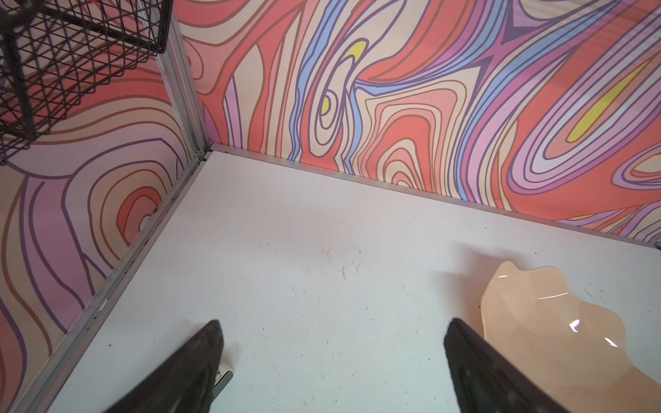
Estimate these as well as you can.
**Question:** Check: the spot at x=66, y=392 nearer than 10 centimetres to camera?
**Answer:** no

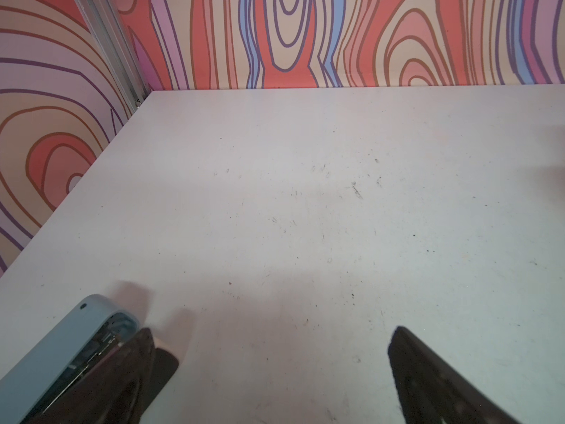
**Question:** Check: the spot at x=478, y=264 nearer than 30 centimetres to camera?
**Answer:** yes

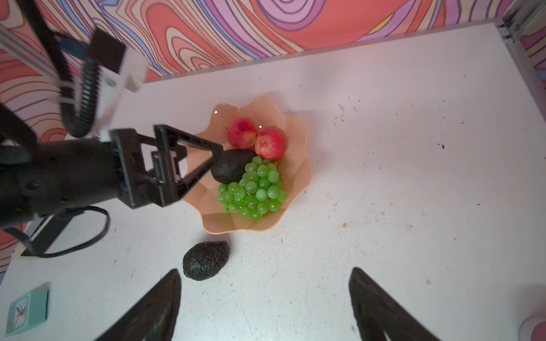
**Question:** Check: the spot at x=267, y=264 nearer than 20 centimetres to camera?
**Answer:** no

